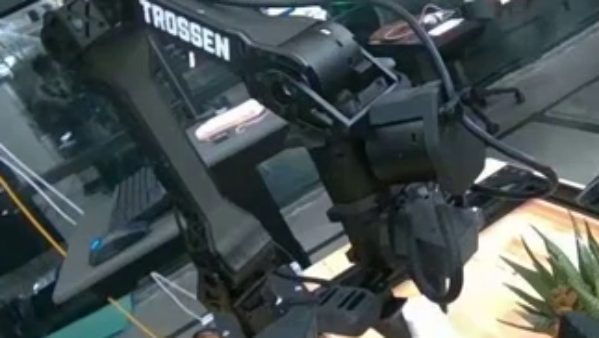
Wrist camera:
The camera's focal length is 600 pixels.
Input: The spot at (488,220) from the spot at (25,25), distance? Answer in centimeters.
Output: 327.3
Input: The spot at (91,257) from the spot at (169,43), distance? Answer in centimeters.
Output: 79.5
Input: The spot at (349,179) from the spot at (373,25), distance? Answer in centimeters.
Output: 310.3
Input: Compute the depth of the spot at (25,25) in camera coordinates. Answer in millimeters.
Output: 3440
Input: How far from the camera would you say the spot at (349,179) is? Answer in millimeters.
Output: 453
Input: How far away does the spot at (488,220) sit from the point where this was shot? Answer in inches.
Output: 28.3
